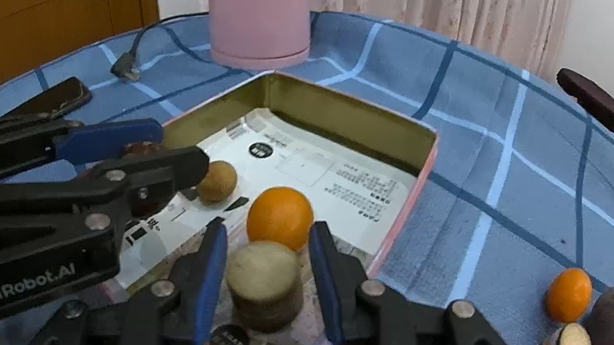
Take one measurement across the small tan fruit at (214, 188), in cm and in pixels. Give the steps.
Actual size: about 2.9 cm
Edges: (206, 203), (229, 163)
Size in pixels = sqrt((229 - 206)^2 + (203 - 163)^2) = 46 px
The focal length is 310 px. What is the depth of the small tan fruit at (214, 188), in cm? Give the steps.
Depth = focal length * actual size / size in pixels = 310 * 2.9 / 46 = 19.5 cm
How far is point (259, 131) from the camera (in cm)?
25.6
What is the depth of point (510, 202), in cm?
18.5
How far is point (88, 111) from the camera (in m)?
0.294
